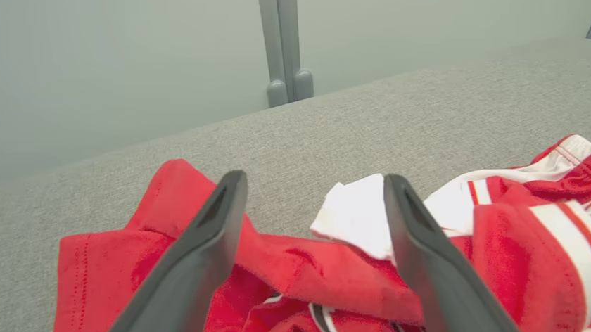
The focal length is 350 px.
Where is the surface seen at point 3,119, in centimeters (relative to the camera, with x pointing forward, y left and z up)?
(45.9, 39.4, 6.3)

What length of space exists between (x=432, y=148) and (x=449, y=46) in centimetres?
58.8

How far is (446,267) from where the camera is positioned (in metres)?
0.075

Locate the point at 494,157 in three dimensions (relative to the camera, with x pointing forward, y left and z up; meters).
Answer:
(0.270, -0.160, 0.006)

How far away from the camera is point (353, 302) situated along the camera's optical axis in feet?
0.480

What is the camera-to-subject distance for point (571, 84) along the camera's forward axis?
348 mm

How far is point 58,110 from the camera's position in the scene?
0.492 m

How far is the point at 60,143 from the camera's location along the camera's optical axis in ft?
1.704

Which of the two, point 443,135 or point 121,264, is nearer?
point 121,264

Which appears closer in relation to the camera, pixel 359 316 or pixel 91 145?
pixel 359 316

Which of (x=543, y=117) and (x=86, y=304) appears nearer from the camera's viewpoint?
(x=86, y=304)

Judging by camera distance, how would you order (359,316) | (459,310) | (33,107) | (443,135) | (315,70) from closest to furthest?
(459,310)
(359,316)
(443,135)
(33,107)
(315,70)

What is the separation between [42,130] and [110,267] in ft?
1.352

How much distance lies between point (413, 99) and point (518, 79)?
0.127m

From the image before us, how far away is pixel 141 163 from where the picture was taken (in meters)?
0.293

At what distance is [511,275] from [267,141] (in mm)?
214

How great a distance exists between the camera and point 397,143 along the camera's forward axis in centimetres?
29.5

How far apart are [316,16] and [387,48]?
181mm

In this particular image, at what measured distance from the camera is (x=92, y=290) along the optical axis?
0.188 metres

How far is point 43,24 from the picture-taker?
0.424 meters

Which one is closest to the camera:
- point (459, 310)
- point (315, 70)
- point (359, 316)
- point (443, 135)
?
point (459, 310)

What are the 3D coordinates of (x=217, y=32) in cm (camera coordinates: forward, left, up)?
(55.4, 12.6, 21.4)

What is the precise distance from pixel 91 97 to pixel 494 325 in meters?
0.573
